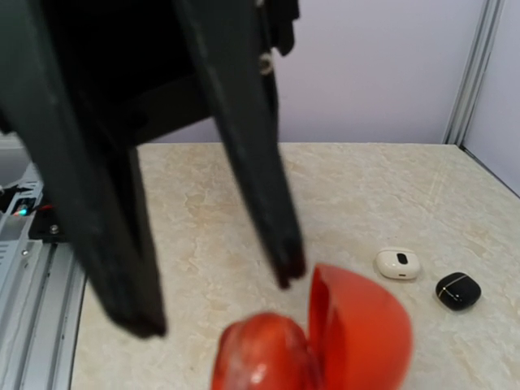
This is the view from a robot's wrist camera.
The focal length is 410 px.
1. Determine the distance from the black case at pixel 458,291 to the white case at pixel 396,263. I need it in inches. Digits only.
3.1
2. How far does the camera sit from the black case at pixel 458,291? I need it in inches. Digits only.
17.1
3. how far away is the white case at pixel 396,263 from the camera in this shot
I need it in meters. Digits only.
0.468
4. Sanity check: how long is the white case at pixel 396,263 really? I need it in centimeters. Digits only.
5.4
